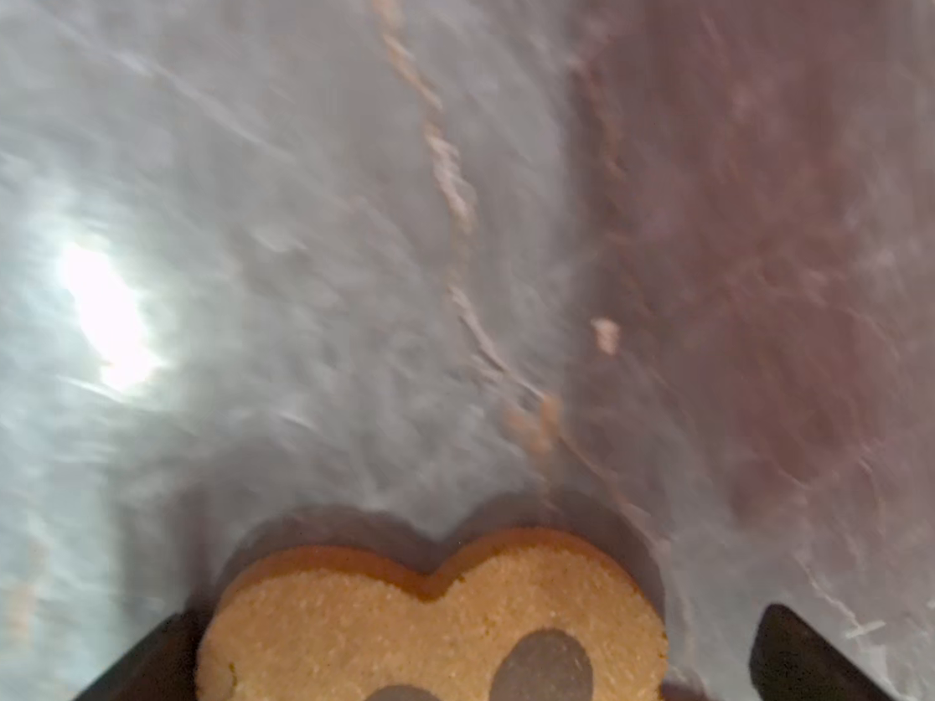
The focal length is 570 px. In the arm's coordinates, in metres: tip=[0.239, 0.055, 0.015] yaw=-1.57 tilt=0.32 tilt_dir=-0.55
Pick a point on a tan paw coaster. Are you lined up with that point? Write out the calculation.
Tan paw coaster: pixel (402, 697)
Where the gripper would land: (469, 627)
Offset right in the picture ≈ -0.012 m
Offset up in the picture ≈ -0.011 m
Picture right, in the arm's axes = (cos(yaw), sin(yaw)) = (cos(-1.57), sin(-1.57)) = (0.001, -1.000)
Picture up, in the arm's axes = (-sin(yaw), cos(yaw)) = (1.000, 0.001)
Move = offset right · picture right + offset up · picture up = -0.012 · (0.001, -1.000) + (-0.011) · (1.000, 0.001) = (-0.011, 0.012) m
New position = tip + move = (0.239, 0.055) + (-0.011, 0.012) = (0.228, 0.067) m
Length of the move = √((-0.011)² + 0.012²) = 0.016 m
Lined up (within 0.02 m)? 0.016 < 0.02, so yes
